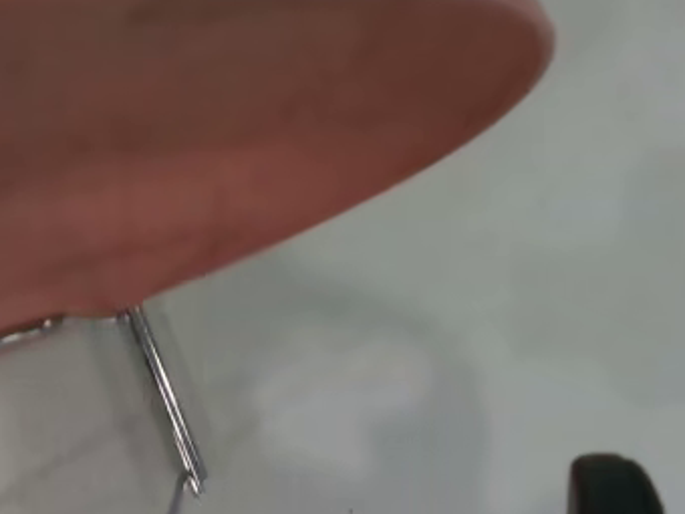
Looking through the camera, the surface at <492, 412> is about 28.5 cm away.
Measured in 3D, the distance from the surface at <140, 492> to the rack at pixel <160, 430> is 1.4 cm.
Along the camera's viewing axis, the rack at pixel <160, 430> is 26.9 cm out.
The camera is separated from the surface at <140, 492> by 26.7 cm.
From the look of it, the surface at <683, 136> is 30.1 cm from the camera.
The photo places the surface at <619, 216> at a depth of 29.6 cm.
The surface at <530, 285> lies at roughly 29.0 cm from the camera.
